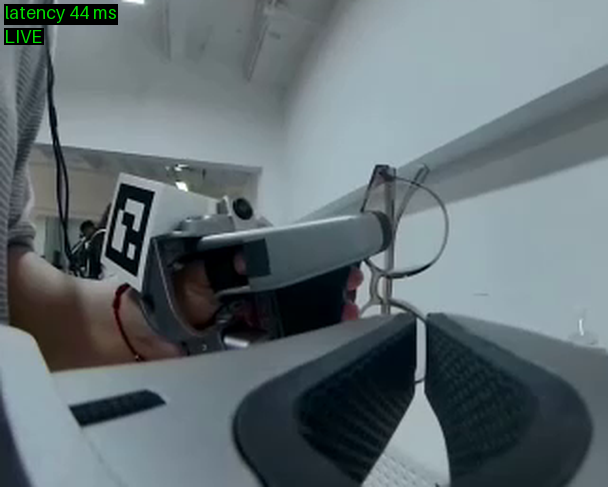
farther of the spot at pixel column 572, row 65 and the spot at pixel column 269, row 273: spot at pixel column 572, row 65
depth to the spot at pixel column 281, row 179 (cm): 357.4
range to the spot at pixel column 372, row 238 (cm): 15.0
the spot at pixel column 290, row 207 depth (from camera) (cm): 290.7
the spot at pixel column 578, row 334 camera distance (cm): 50.6
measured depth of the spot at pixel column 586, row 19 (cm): 28.1
